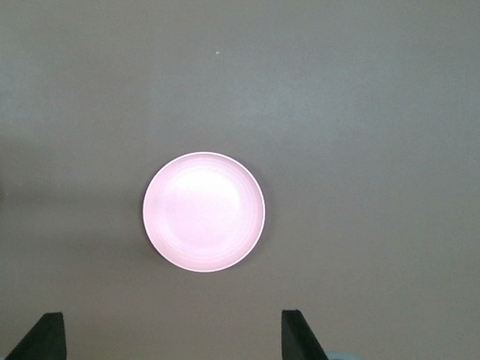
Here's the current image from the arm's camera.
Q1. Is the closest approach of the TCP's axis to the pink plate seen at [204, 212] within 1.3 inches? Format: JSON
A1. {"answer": false}

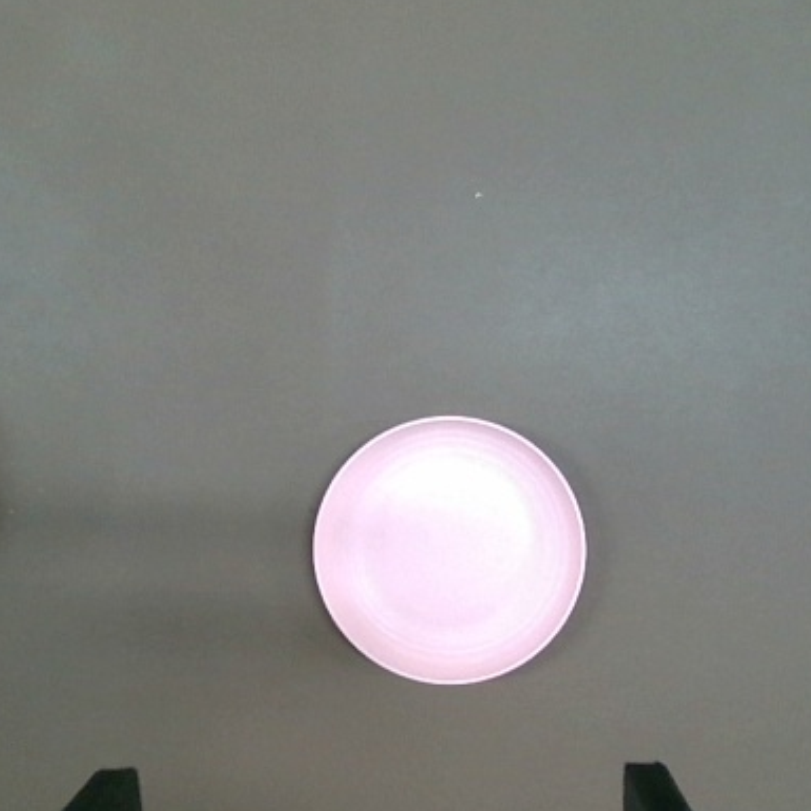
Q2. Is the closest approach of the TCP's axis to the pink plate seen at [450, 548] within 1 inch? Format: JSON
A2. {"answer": false}

